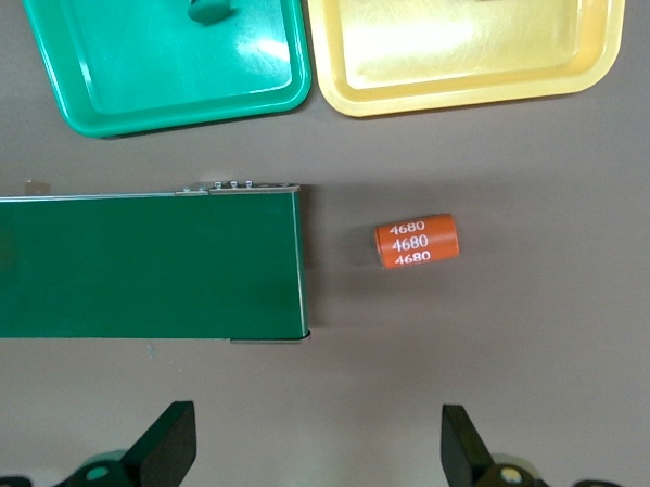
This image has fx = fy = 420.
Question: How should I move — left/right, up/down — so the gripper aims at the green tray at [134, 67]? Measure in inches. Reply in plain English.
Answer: It needs 8.0 inches left and 8.8 inches up.

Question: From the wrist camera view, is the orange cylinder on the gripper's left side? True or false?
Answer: False.

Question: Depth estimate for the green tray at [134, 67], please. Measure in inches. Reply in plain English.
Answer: 16.3 inches from the camera.

